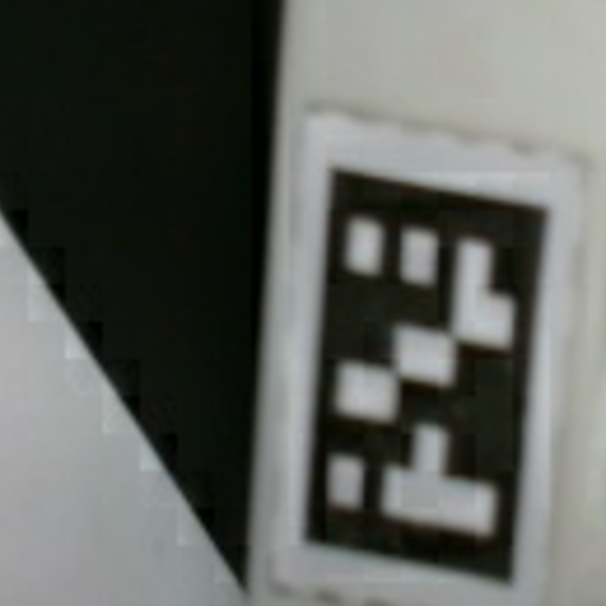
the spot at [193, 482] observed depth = 4.0 in
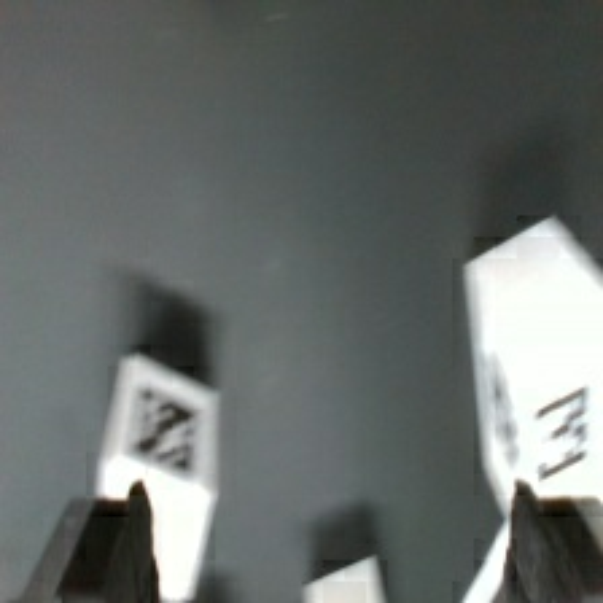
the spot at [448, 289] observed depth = 6.2 in
